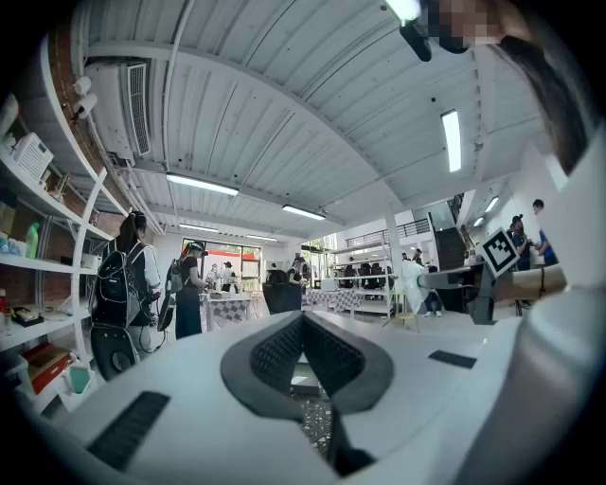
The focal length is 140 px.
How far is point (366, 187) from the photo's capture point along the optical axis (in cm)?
280.8

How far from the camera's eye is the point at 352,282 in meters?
4.297

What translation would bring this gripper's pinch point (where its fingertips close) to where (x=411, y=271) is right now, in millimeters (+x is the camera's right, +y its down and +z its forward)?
(209, 6, 129)

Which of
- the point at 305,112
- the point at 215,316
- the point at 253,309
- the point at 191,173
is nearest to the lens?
the point at 305,112

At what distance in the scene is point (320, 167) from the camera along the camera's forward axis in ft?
7.574

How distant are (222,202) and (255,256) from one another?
7.348 ft

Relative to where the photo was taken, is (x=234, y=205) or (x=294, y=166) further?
(x=234, y=205)

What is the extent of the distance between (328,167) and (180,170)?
2.644 meters

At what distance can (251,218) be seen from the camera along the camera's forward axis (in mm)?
4245

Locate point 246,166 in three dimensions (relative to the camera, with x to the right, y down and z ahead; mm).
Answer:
(-938, -1287, 2191)

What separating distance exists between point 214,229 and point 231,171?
2522 millimetres

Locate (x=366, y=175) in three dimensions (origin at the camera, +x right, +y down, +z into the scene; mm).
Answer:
(1258, -1268, 2473)

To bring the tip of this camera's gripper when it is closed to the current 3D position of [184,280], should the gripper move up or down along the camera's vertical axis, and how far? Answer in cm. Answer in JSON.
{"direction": "down", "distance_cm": 43.5}

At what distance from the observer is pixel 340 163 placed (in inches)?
86.77

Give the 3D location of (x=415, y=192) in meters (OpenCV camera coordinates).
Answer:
(2.833, -1.216, 2.914)

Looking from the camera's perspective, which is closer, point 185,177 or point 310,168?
point 185,177

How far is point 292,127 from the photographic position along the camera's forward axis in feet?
5.120

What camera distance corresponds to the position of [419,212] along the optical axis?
682.8 centimetres

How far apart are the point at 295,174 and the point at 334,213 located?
200.0 centimetres

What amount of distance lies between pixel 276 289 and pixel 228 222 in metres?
3.559

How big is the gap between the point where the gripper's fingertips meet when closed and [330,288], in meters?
2.882

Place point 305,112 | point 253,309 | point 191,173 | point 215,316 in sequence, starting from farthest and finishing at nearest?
point 253,309 → point 191,173 → point 215,316 → point 305,112

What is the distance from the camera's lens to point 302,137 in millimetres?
1728

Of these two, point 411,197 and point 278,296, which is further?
point 411,197

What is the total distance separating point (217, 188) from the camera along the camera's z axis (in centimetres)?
209.4

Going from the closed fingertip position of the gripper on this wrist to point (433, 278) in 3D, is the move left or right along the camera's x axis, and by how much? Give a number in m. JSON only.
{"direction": "right", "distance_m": 0.242}

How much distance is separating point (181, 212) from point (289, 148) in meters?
3.570
